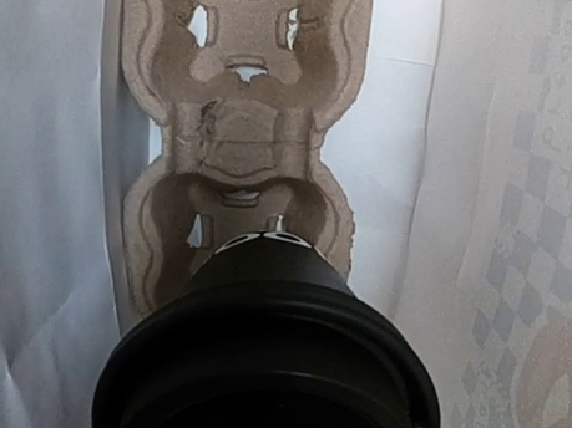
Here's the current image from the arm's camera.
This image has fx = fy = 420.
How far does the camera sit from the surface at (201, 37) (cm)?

18.6

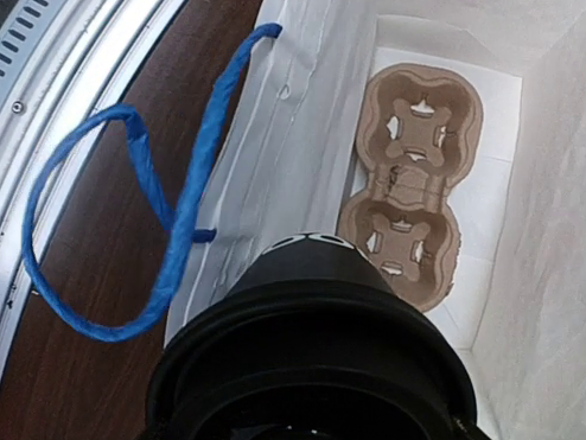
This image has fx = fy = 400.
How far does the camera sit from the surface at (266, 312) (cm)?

8.3

